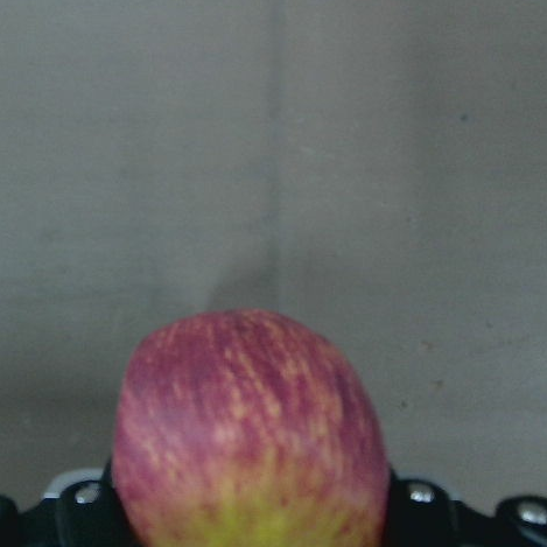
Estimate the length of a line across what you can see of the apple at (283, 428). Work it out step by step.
Physical size ≈ 5.7 cm
Opposite edges: (116, 428), (379, 428)
Apparent size = 379 - 116 = 263 px
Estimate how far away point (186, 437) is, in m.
0.106
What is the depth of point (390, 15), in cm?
16.9
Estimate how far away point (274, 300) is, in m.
0.182
